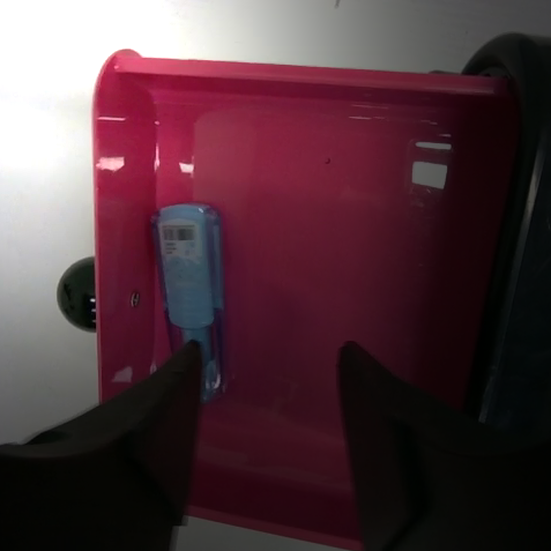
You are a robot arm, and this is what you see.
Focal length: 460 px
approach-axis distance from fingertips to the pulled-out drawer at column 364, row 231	4.6 cm.
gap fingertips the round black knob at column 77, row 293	8.5 cm.
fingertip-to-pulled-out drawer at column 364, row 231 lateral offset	3.5 cm to the right.
